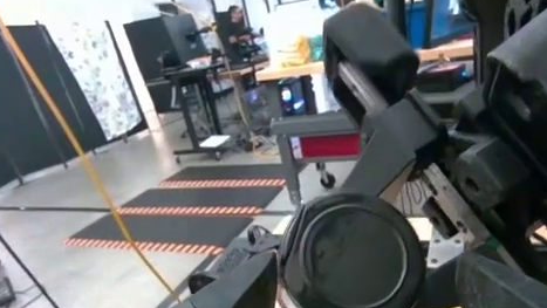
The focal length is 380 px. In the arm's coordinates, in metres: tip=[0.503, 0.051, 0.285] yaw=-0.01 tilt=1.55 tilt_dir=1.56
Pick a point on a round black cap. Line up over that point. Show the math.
Round black cap: at (349, 262)
Spot straight below the gripper: (365, 274)
Error right in the picture ≈ -0.004 m
Error up in the picture ≈ -0.002 m
Picture right, in the arm's axes = (cos(yaw), sin(yaw)) = (cos(-0.01), sin(-0.01)) = (1.000, -0.010)
Picture up, in the arm's axes = (-sin(yaw), cos(yaw)) = (0.010, 1.000)
Move = error right · picture right + error up · picture up = -0.004 · (1.000, -0.010) + (-0.002) · (0.010, 1.000) = (-0.004, -0.002) m
Goal = tip + move = (0.503, 0.051) + (-0.004, -0.002) = (0.499, 0.049) m
Distance to move = √((-0.004)² + (-0.002)²) = 0.004 m
Lined up to begin with (within 0.02 m)? 0.004 < 0.02, so yes
